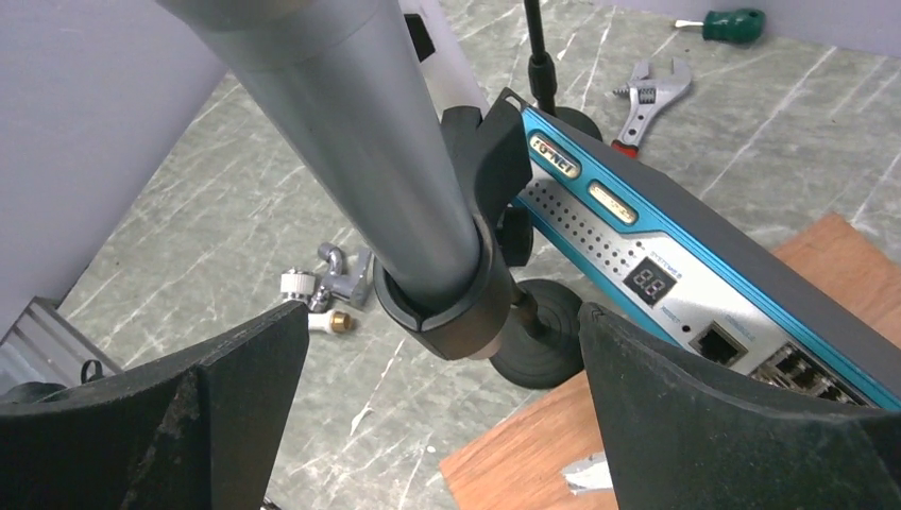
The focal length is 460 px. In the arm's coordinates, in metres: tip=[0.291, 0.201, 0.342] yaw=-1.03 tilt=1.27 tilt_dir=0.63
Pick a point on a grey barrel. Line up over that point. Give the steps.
Grey barrel: pixel (351, 138)
Spot straight below the gripper: (447, 316)
Error right in the image ≈ 0.002 m
Error up in the image ≈ 0.019 m
Image right, in the arm's axes = (cos(yaw), sin(yaw)) = (cos(-1.03), sin(-1.03)) = (0.515, -0.857)
Image up, in the arm's axes = (-sin(yaw), cos(yaw)) = (0.857, 0.515)
Move = error right × image right + error up × image up = 0.002 × (0.515, -0.857) + 0.019 × (0.857, 0.515) = (0.017, 0.008) m
New position = tip + move = (0.291, 0.201) + (0.017, 0.008) = (0.308, 0.209) m
Length of the move = √(0.017² + 0.008²) = 0.019 m
Lined up already (within 0.02 m)? 0.019 < 0.02, so yes
